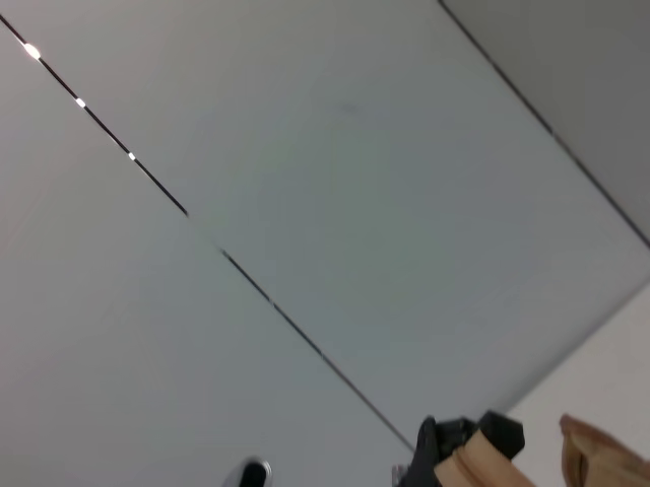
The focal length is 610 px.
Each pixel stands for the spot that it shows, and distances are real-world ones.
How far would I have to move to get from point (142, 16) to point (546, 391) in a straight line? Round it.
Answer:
0.66 m
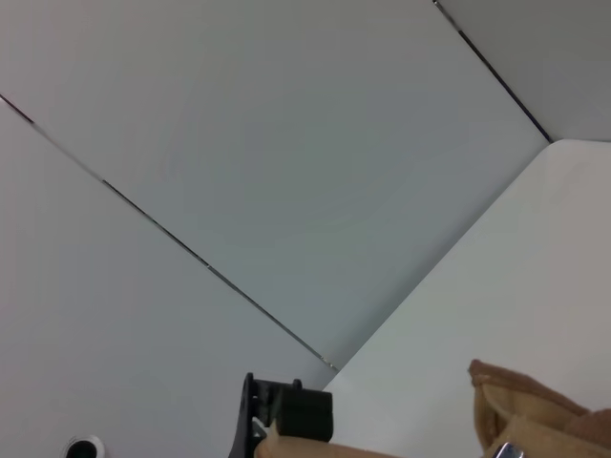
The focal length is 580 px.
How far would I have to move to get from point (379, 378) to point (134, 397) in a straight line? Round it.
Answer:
0.30 m
